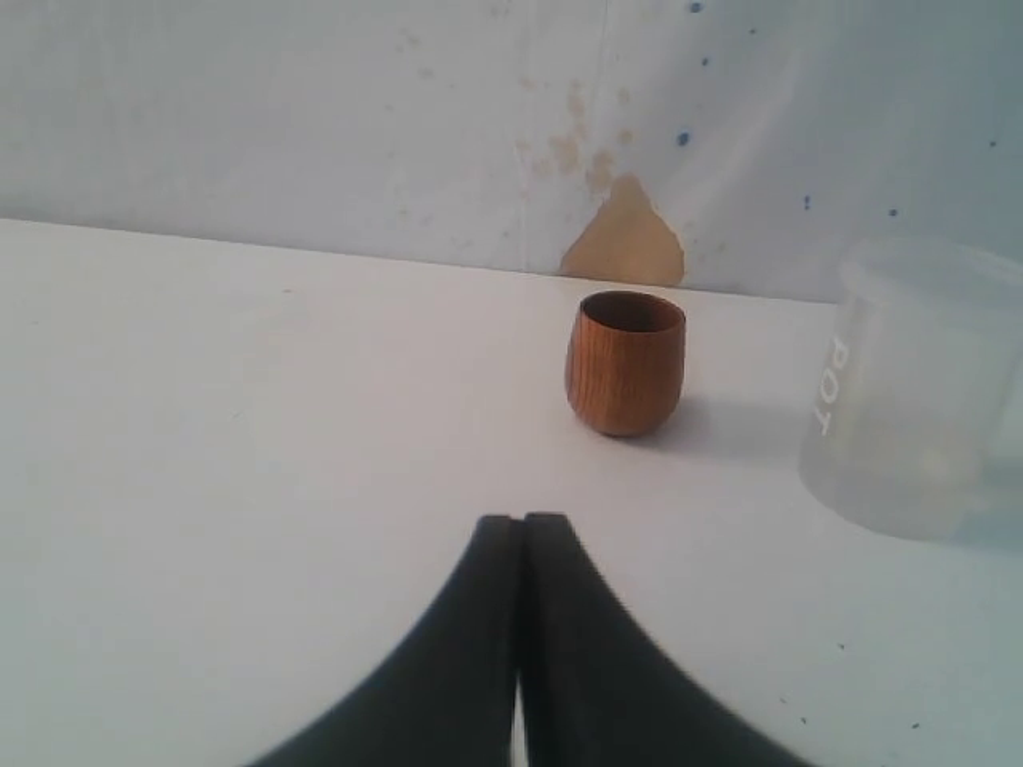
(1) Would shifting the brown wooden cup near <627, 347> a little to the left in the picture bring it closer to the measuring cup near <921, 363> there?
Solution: no
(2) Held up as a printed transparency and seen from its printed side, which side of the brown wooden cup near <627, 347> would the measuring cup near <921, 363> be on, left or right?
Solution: right
